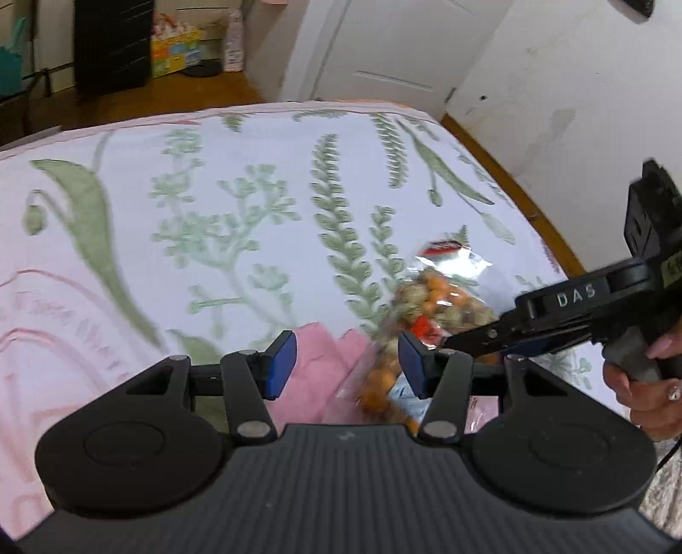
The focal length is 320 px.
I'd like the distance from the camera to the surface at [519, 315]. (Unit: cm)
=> 13.1 cm
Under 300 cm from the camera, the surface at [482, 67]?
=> yep
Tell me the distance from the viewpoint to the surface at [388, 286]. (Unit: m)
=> 0.247 m
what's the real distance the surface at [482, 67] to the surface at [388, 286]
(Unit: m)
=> 1.650 m
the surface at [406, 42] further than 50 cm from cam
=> yep
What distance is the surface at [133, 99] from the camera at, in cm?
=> 97.0 cm
